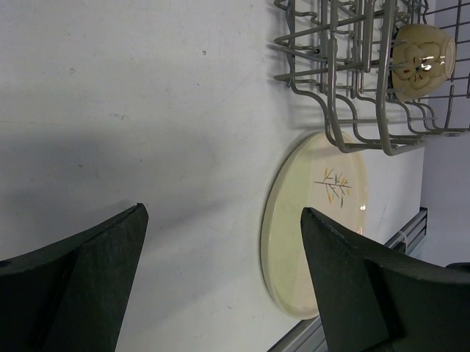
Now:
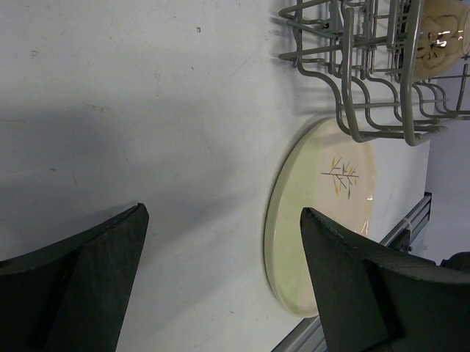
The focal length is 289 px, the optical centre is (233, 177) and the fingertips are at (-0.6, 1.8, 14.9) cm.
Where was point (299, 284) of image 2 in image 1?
[294, 285]
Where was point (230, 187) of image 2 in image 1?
[230, 190]
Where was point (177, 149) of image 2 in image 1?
[183, 153]
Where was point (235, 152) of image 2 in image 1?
[234, 158]
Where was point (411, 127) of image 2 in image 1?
[387, 140]
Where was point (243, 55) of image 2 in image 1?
[242, 75]
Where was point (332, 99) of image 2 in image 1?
[322, 115]
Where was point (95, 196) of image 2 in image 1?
[110, 191]
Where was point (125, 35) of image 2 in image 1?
[143, 57]
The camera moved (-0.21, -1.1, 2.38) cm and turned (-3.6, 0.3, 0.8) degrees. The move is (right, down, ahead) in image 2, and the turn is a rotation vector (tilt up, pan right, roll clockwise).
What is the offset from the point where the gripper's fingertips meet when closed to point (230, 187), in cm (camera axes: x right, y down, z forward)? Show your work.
Same point in image 1: (230, 190)
Lens distortion: small
Without the rotation = (230, 190) rotated by (3.6, -0.3, -0.8) degrees = (229, 172)
Parallax in y = 172 - 187 = -15 px
Pixels from centre = 172 - 177 = -5 px
Depth = (focal length * move down - pixels from centre * move ahead) / parallax = (289 * (-1.1) - (-5) * 2.38) / (-15) = (-317.9 - (-11.9)) / (-15) = -306 / (-15) = 20.4 cm
Right of the camera = (x - centre x) * depth / focal length = (230 - 233) * 20.4 / 289 = -0.2 cm
Down from the camera = (y - centre y) * depth / focal length = (187 - 177) * 20.4 / 289 = 0.7 cm
Offset = (right, down, depth) - fingertips = (-0.2, 0.7, 20.4) - (-0.6, 1.8, 14.9) = (0.4, -1.1, 5.5) cm
Between the fingers? no
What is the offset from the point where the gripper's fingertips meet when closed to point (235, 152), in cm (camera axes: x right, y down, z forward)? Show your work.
Same point in image 1: (234, 158)
Lens distortion: small
Without the rotation = (234, 158) rotated by (3.6, -0.3, -0.8) degrees = (232, 140)
Parallax in y = 140 - 152 = -12 px
Pixels from centre = 140 - 177 = -37 px
Depth = (focal length * move down - pixels from centre * move ahead) / parallax = (289 * (-1.1) - (-37) * 2.38) / (-12) = (-317.9 - (-88.06)) / (-12) = -229.84 / (-12) = 19.2 cm
Right of the camera = (x - centre x) * depth / focal length = (235 - 233) * 19.2 / 289 = 0.1 cm
Down from the camera = (y - centre y) * depth / focal length = (152 - 177) * 19.2 / 289 = -1.7 cm
Offset = (right, down, depth) - fingertips = (0.1, -1.7, 19.2) - (-0.6, 1.8, 14.9) = (0.7, -3.5, 4.3) cm
Between the fingers? no
